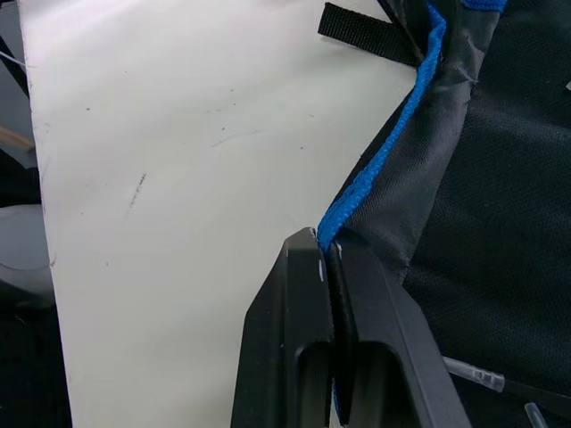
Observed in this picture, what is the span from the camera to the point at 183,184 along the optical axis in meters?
0.146

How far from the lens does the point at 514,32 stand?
13.9 centimetres

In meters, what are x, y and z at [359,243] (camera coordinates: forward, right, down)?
(0.079, 0.017, 0.007)

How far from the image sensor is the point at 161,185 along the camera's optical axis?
148 mm

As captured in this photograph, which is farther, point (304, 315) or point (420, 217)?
point (420, 217)

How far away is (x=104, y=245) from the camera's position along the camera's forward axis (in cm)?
14.0

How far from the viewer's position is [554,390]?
0.095 m

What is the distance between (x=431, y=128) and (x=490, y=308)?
6.3 cm

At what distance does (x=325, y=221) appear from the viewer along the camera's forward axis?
0.289 ft

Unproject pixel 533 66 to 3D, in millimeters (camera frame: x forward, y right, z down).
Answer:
(134, 96, -57)

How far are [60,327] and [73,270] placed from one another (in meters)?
0.022

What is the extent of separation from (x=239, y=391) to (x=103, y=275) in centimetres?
10.0

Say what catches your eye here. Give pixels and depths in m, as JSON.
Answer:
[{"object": "counter", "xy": [179, 178], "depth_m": 0.148}]

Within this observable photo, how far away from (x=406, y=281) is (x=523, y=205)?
48mm

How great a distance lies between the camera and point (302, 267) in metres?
0.070

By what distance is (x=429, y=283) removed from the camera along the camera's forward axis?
10.8cm

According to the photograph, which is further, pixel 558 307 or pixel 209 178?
pixel 209 178

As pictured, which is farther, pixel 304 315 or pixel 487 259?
pixel 487 259
